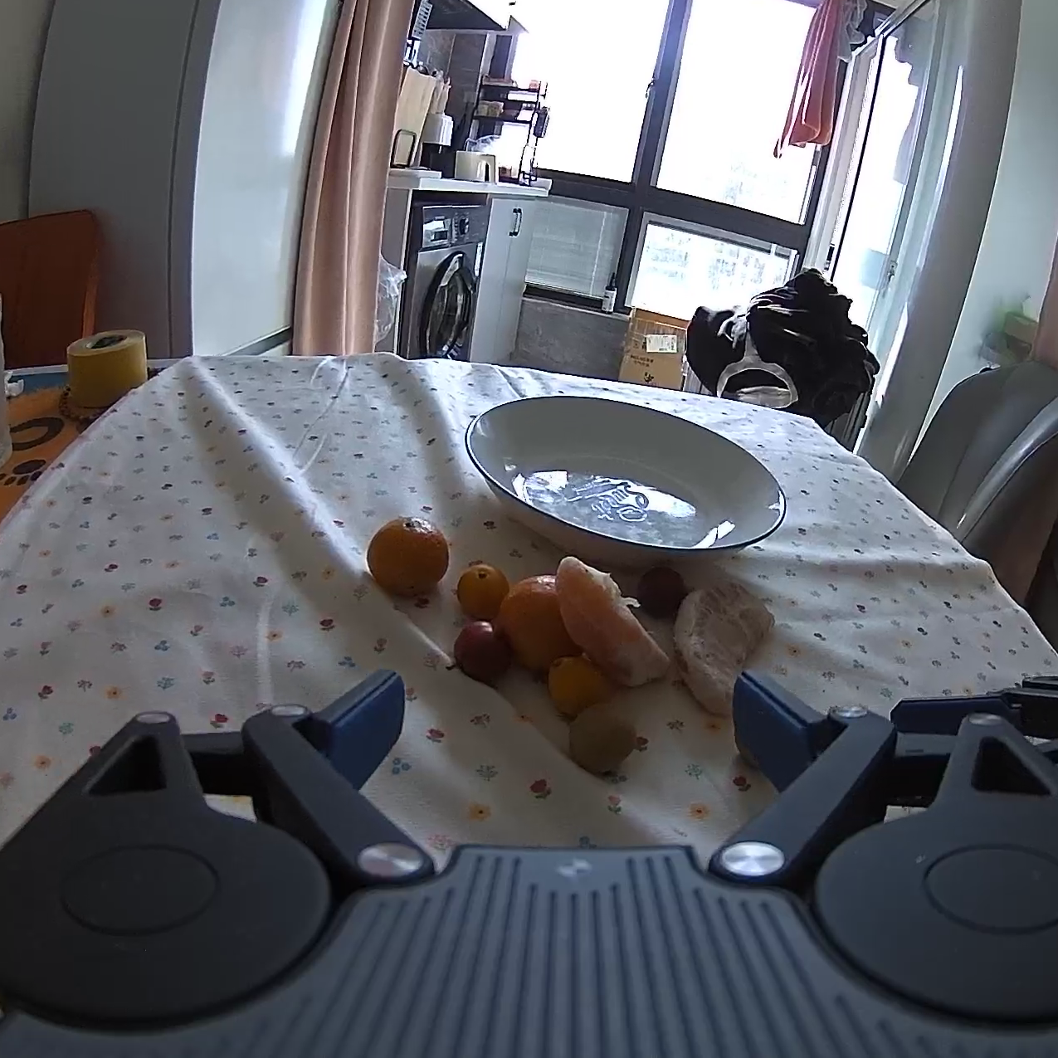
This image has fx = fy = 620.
Reading the picture downward from its upper edge, which comes last, the yellow tape roll or the brownish round fruit at pixel (x=405, y=553)?
The brownish round fruit

In pixel coordinates where y counts downward from the top row, which of the brownish round fruit at pixel (x=405, y=553) or the yellow tape roll has the smaller y value?
The yellow tape roll

For someone opposite the camera, to bring the brownish round fruit at pixel (x=405, y=553) closer to the yellow tape roll, should I say move it to your left or right?
Right

In the camera image, which way does the gripper travel when it goes straight from the brownish round fruit at pixel (x=405, y=553) over to the yellow tape roll: right or left?
Left

